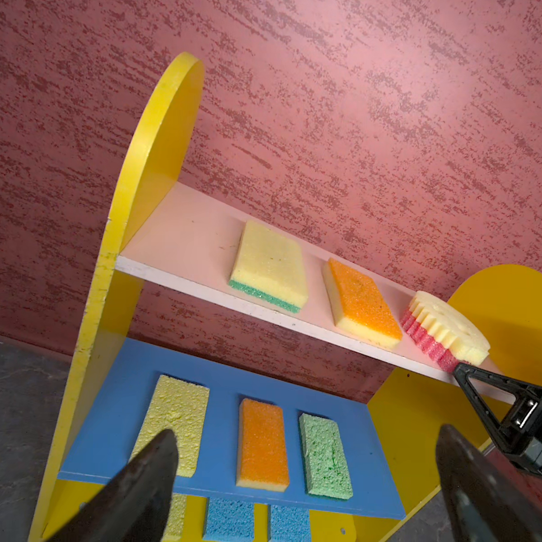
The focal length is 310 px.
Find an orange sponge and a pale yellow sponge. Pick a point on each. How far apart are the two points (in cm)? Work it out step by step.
Orange sponge: at (263, 465), depth: about 41.8 cm
Pale yellow sponge: at (179, 401), depth: about 43.4 cm
Gap across the image: about 14.3 cm
Depth gap = 43.4 - 41.8 = 1.6 cm
Total distance = sqrt(gap across the image^2 + depth gap^2) = sqrt(14.3^2 + 1.6^2) = 14.4 cm
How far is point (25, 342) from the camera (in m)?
0.558
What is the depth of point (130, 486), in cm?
7.2
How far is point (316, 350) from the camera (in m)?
0.645
